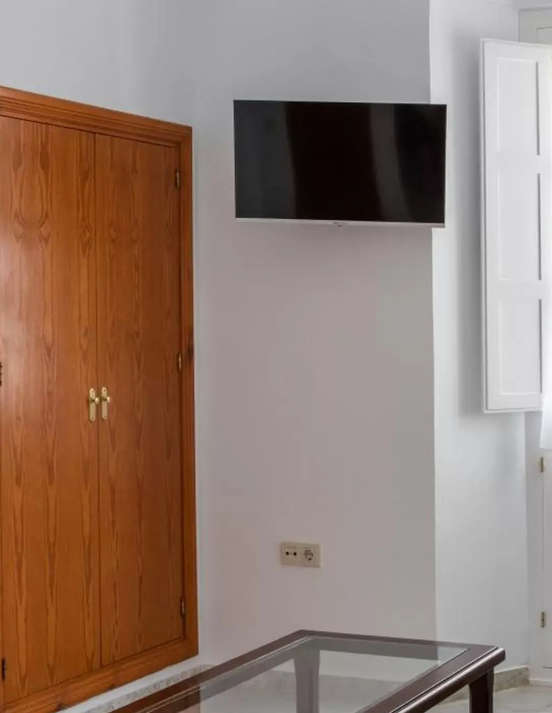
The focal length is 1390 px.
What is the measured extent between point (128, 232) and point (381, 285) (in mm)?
939

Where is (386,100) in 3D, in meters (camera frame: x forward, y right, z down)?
(5.08, 0.41, -0.95)

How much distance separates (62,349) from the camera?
4.66 meters

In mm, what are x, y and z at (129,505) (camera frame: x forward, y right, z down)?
(5015, -521, 529)

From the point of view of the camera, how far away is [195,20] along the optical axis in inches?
212

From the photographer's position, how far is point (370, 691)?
3.23 meters

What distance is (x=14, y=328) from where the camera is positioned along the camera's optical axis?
174 inches

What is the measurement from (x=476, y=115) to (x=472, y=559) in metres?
1.69

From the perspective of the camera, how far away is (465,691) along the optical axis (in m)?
5.77

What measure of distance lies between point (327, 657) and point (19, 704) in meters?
1.39

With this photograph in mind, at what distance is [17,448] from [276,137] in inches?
56.7

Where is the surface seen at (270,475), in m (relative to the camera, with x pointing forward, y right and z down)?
(5.33, -0.02, 0.45)

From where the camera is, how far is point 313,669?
3406 millimetres

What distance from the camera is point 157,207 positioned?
17.0 feet

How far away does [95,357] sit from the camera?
483cm

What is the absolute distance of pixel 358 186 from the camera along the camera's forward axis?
16.0 feet

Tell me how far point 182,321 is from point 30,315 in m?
0.96

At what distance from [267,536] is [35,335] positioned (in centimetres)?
134
